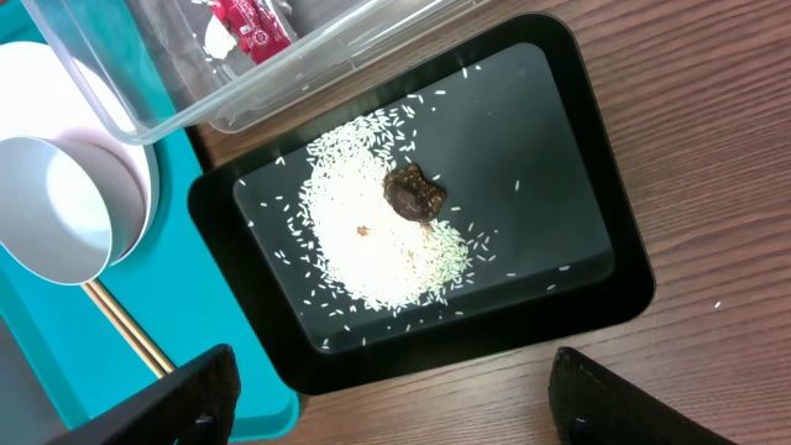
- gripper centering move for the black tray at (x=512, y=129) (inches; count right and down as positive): (3.0, -0.7)
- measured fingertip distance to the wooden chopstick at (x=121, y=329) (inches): 15.7
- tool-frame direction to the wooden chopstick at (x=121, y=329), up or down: down
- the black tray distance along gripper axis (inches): 7.4
